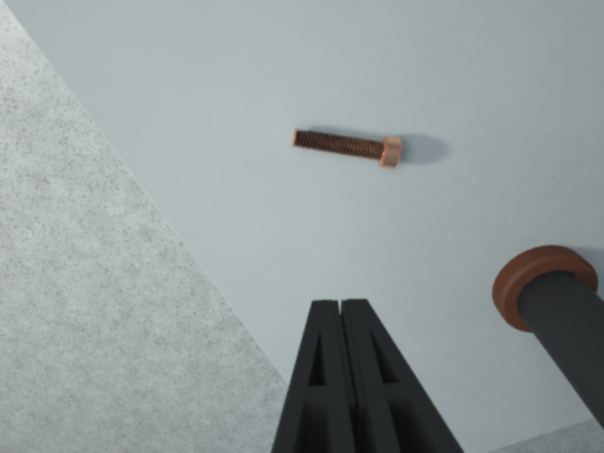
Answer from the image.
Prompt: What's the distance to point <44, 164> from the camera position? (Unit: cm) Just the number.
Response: 124.7

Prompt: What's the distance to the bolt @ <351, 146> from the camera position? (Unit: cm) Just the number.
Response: 32.1

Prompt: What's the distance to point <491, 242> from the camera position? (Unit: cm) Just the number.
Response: 38.4

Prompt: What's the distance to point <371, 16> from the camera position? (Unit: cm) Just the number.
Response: 29.7

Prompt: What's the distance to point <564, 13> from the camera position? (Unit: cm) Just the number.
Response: 29.9

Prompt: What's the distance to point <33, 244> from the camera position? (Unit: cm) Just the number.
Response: 136.8

